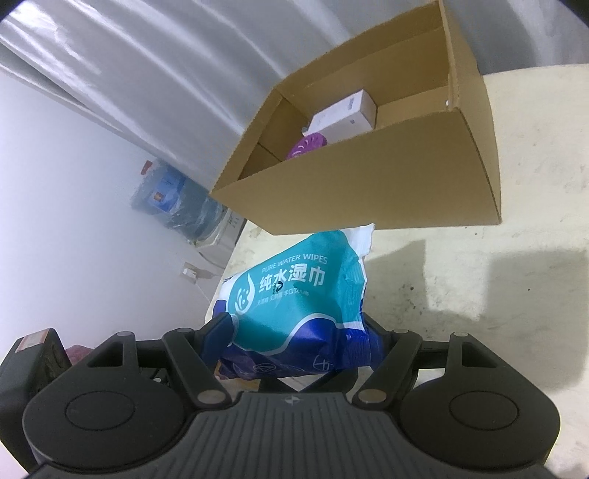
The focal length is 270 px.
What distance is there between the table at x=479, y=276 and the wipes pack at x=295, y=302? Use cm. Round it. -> Around 14 cm.
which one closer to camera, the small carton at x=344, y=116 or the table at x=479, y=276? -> The table is nearer.
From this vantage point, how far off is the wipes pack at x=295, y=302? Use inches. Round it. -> 4 in from the camera.
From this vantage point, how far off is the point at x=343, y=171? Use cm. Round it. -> Roughly 19 cm.
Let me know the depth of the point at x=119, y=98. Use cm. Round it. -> The camera is 62 cm from the point at x=119, y=98.
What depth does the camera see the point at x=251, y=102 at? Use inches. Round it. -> I'd say 22 in.
